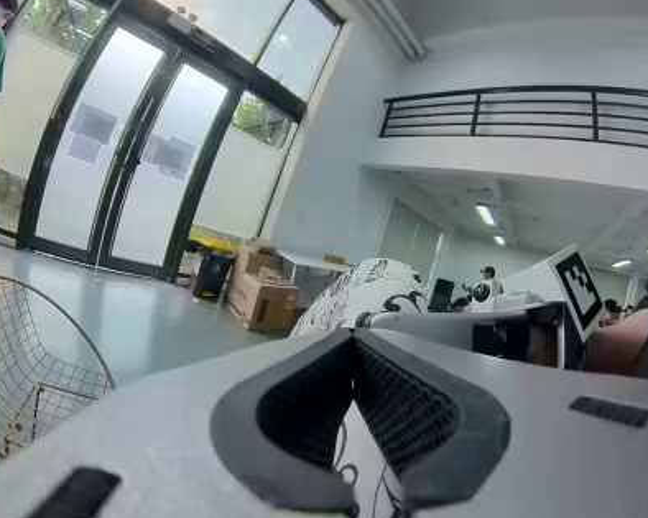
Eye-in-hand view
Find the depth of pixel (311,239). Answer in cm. 345
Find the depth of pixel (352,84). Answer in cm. 306
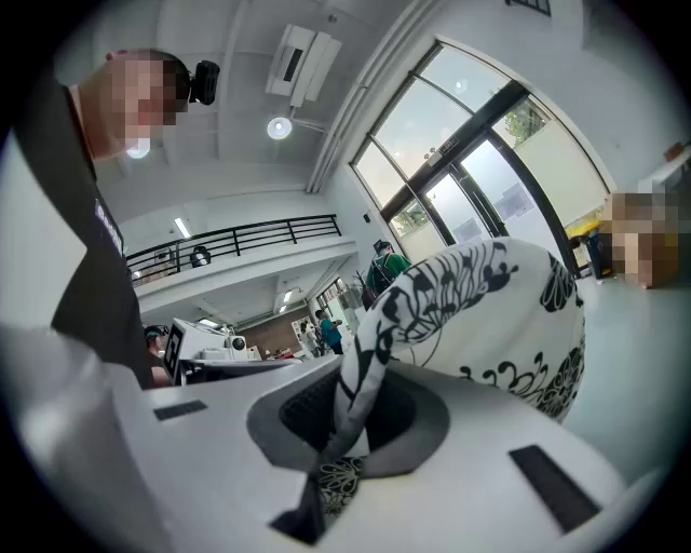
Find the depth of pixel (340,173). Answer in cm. 378
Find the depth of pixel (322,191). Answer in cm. 457
